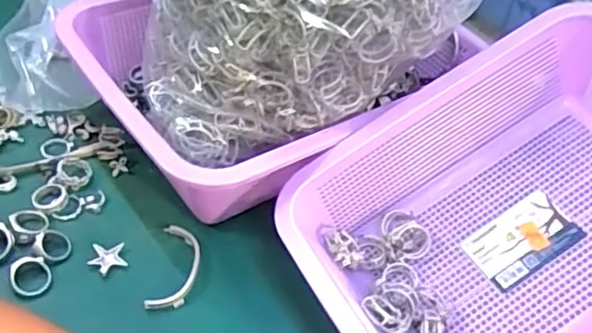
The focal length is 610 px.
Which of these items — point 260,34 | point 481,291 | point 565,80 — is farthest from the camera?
point 565,80

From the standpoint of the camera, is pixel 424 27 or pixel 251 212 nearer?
pixel 424 27

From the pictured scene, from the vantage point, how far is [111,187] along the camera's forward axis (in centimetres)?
44.3

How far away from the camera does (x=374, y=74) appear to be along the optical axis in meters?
0.401

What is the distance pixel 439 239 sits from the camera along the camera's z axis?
1.362 feet

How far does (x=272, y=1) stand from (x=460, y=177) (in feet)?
0.627

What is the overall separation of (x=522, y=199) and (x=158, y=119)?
0.254 meters

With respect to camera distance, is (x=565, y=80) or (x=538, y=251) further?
(x=565, y=80)

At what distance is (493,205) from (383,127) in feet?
0.325

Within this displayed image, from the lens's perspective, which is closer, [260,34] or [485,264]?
[260,34]

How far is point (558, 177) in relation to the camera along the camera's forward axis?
1.386 ft

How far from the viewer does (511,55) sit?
409mm

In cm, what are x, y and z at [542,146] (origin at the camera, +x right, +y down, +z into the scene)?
(17.6, -1.4, 43.7)

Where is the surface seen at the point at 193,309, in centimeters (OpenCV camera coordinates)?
(-6.5, 9.0, 38.5)

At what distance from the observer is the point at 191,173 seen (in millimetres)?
358

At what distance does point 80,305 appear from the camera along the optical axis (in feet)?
1.226

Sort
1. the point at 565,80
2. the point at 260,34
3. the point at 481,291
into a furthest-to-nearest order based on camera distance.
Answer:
the point at 565,80 → the point at 481,291 → the point at 260,34

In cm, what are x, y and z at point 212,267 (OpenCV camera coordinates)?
(-5.6, 6.7, 40.7)

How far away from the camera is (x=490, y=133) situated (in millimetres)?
439

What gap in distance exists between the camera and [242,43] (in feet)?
1.147

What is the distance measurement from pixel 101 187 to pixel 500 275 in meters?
0.281

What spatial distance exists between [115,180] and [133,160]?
23 mm

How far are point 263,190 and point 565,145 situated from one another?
0.216m
